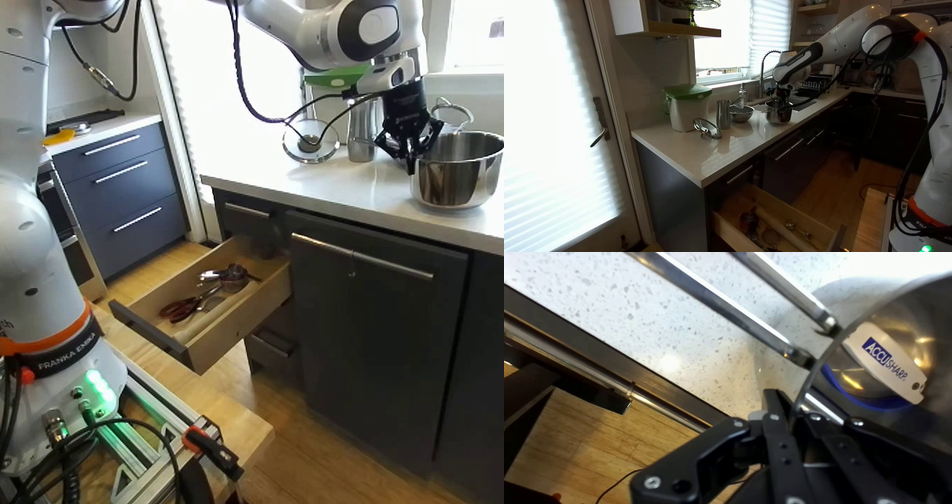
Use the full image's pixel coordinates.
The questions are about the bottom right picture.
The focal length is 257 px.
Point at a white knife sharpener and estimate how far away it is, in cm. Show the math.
Pixel: (889, 362)
Edge pixels: (876, 378), (902, 349)
Size in the image = √((902 - 876)² + (378 - 349)²) = 39 px
Actual size ≈ 2.9 cm
Depth = focal length × actual size / size in the image = 257 × 2.9 / 39 = 19.1 cm
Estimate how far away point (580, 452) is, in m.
1.23
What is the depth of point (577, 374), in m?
1.01
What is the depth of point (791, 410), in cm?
13.6
